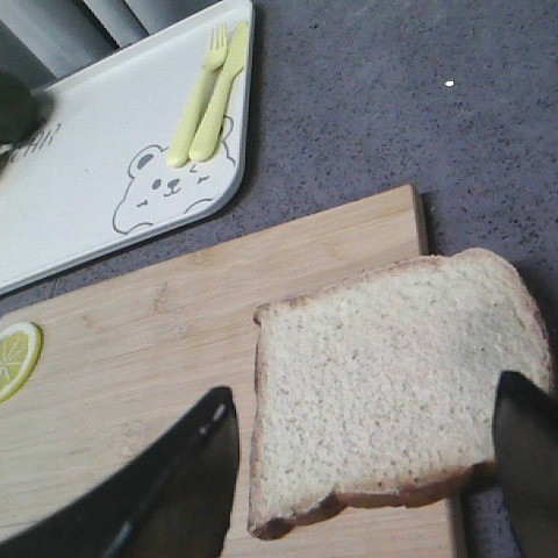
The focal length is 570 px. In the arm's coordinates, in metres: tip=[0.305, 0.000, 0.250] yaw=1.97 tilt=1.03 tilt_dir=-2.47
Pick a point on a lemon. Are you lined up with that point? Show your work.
Lemon: pixel (15, 348)
Where the gripper would land if it went straight down: (529, 542)
Error right in the picture ≈ -0.317 m
Error up in the picture ≈ 0.141 m
Picture right, in the arm's axes = (cos(yaw), sin(yaw)) = (cos(1.97), sin(1.97)) = (-0.389, 0.921)
Picture up, in the arm's axes = (-sin(yaw), cos(yaw)) = (-0.921, -0.389)
Move = error right × picture right + error up × picture up = -0.317 × (-0.389, 0.921) + 0.141 × (-0.921, -0.389) = (-0.007, -0.347) m
Target = tip + move = (0.305, 0.000) + (-0.007, -0.347) = (0.298, -0.347) m
Distance to move = √((-0.007)² + (-0.347)²) = 0.347 m
Lined up (within 0.02 m)? 0.347 ≥ 0.02, so no
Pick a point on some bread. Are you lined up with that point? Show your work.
Bread: pixel (379, 366)
Where the gripper would land if it went straight down: (529, 542)
Error right in the picture ≈ -0.047 m
Error up in the picture ≈ 0.070 m
Picture right, in the arm's axes = (cos(yaw), sin(yaw)) = (cos(1.97), sin(1.97)) = (-0.389, 0.921)
Picture up, in the arm's axes = (-sin(yaw), cos(yaw)) = (-0.921, -0.389)
Move = error right × picture right + error up × picture up = -0.047 × (-0.389, 0.921) + 0.070 × (-0.921, -0.389) = (-0.046, -0.071) m
Target = tip + move = (0.305, 0.000) + (-0.046, -0.071) = (0.259, -0.071) m
Distance to move = √((-0.046)² + (-0.071)²) = 0.085 m
Lined up (within 0.02 m)? 0.085 ≥ 0.02, so no
